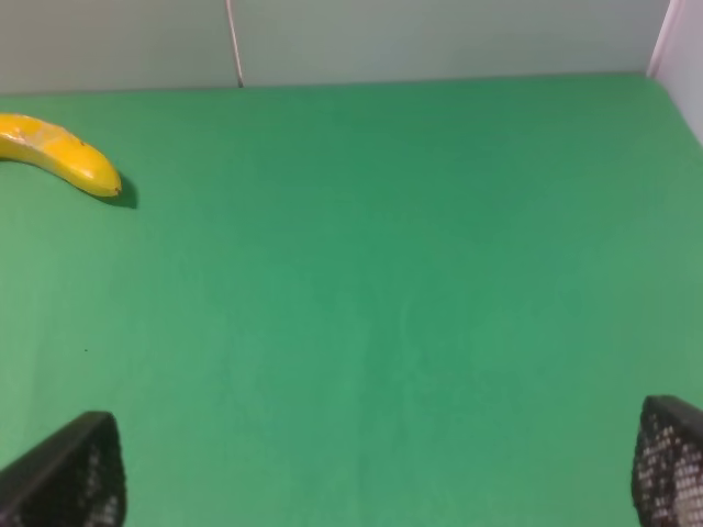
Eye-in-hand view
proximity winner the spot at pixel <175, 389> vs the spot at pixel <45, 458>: The spot at pixel <45, 458>.
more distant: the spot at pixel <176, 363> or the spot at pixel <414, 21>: The spot at pixel <414, 21>.
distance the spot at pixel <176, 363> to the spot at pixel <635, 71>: 20.3 inches.
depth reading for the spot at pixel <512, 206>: 20.9 inches.
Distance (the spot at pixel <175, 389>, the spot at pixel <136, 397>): 0.9 inches.
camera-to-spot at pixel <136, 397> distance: 16.4 inches.
